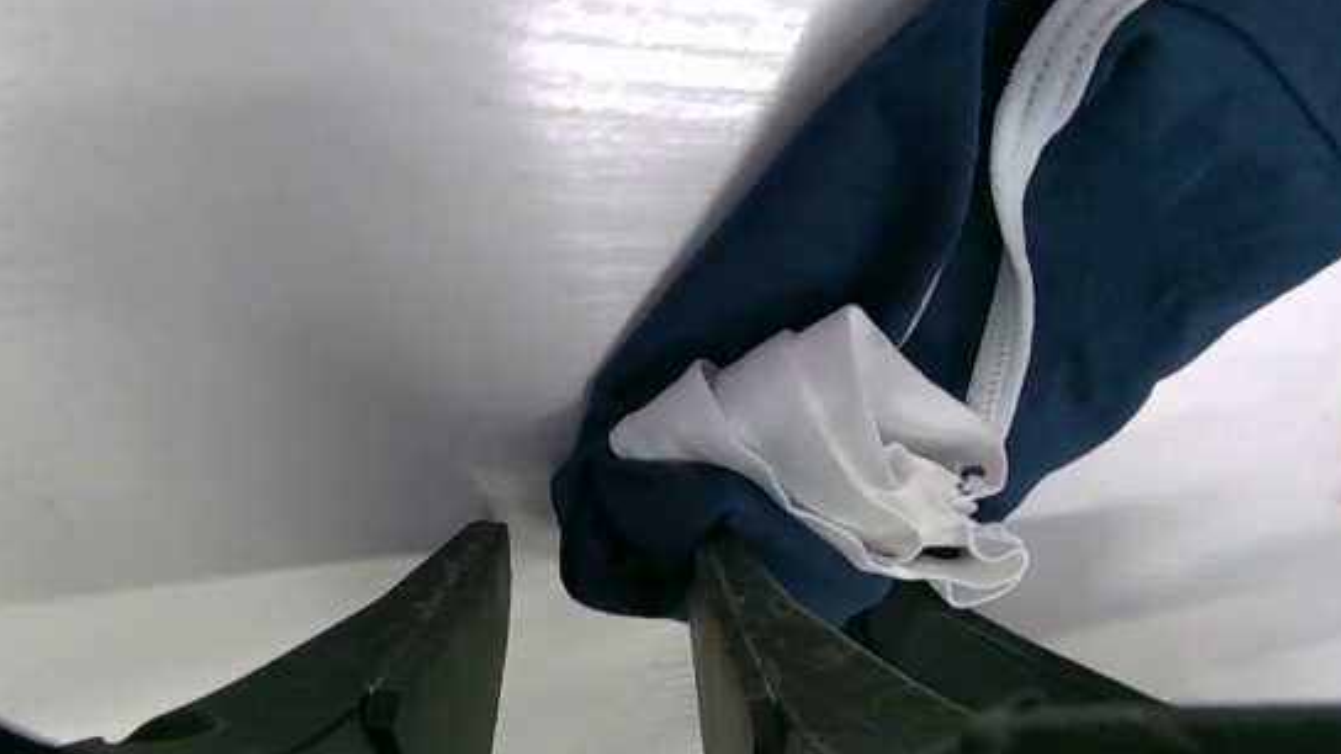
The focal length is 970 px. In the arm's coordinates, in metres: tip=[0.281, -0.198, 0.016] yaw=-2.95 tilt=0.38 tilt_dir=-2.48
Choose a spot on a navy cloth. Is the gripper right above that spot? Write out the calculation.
Navy cloth: at (1236, 149)
Spot straight below the gripper: (594, 538)
Offset right in the picture ≈ 0.095 m
Offset up in the picture ≈ 0.052 m
Picture right, in the arm's axes = (cos(yaw), sin(yaw)) = (cos(-2.95), sin(-2.95)) = (-0.982, -0.190)
Picture up, in the arm's axes = (-sin(yaw), cos(yaw)) = (0.190, -0.982)
Move = offset right × picture right + offset up × picture up = 0.095 × (-0.982, -0.190) + 0.052 × (0.190, -0.982) = (-0.083, -0.069) m
Target = tip + move = (0.281, -0.198) + (-0.083, -0.069) = (0.198, -0.267) m
Distance to move = √((-0.083)² + (-0.069)²) = 0.108 m
Lined up (within 0.02 m)? 0.108 ≥ 0.02, so no
